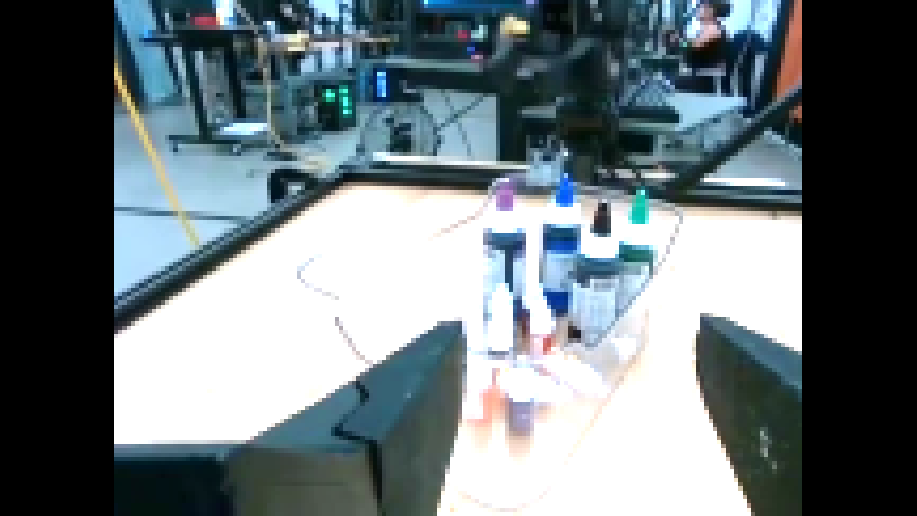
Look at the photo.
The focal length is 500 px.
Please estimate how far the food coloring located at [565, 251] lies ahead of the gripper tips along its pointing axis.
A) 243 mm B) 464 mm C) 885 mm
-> A)
